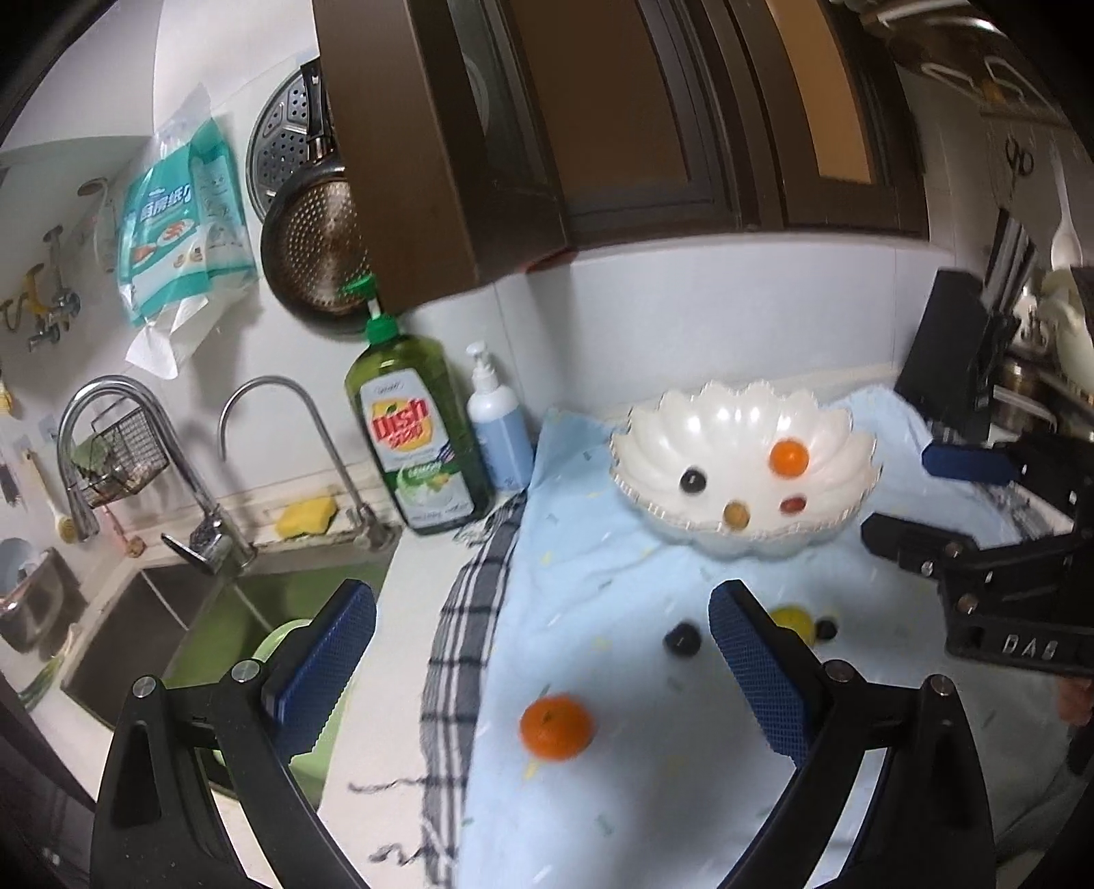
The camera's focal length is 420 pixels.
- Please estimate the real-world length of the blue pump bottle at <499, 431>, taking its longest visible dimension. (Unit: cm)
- Estimated 17.5 cm.
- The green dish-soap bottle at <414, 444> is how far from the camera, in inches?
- Its depth is about 16.3 in.
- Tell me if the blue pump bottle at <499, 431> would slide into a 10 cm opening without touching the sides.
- Yes.
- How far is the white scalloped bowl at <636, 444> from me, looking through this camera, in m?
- Its depth is about 0.458 m.
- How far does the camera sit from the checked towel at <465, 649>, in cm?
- Roughly 32.5 cm from the viewpoint.
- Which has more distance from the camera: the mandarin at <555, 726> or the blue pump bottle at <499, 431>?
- I think the blue pump bottle.
